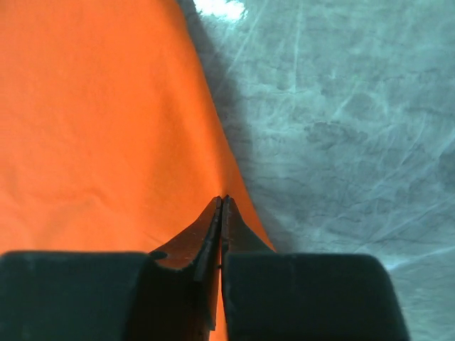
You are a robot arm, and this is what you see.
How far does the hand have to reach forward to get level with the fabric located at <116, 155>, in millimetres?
36 mm
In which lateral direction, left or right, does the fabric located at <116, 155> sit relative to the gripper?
Left
